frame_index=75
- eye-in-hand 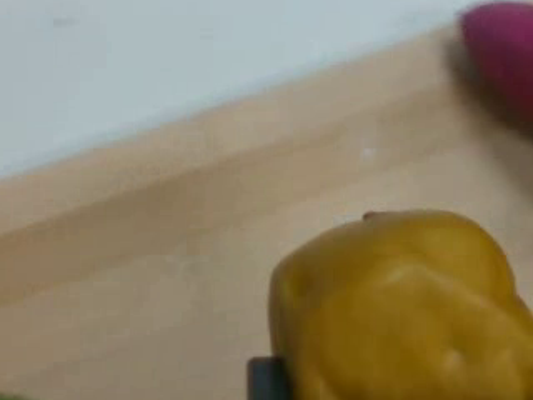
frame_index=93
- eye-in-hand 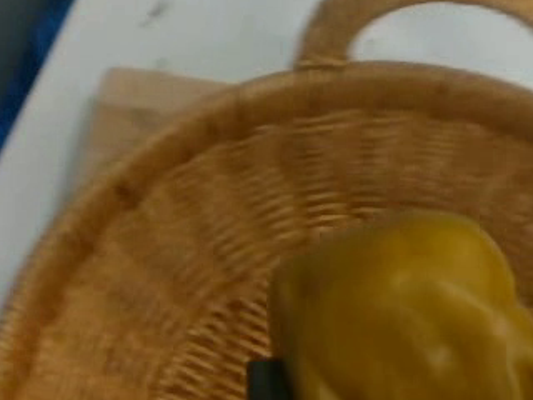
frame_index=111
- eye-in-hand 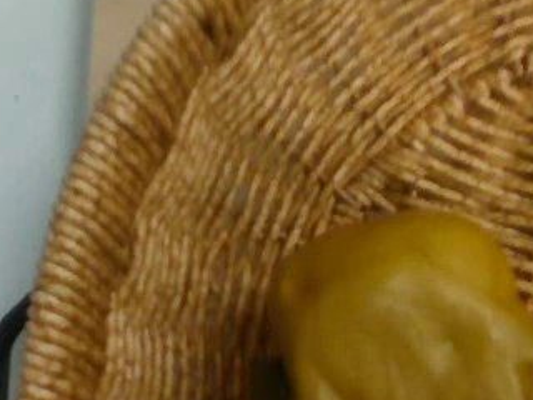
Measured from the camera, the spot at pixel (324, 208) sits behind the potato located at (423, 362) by seven centimetres.
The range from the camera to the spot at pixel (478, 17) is twenty-three centimetres.
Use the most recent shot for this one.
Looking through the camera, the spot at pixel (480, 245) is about eighteen centimetres away.
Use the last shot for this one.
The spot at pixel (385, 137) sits twenty-four centimetres from the camera.
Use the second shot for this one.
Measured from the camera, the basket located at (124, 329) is thirty-eight centimetres away.
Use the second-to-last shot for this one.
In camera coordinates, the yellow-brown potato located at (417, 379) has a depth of sixteen centimetres.
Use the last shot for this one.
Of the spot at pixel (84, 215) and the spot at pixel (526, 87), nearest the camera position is the spot at pixel (84, 215).
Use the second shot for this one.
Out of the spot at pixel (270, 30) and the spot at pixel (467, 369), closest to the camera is the spot at pixel (467, 369).
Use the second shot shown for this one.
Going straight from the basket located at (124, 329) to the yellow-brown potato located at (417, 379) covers twenty-three centimetres.
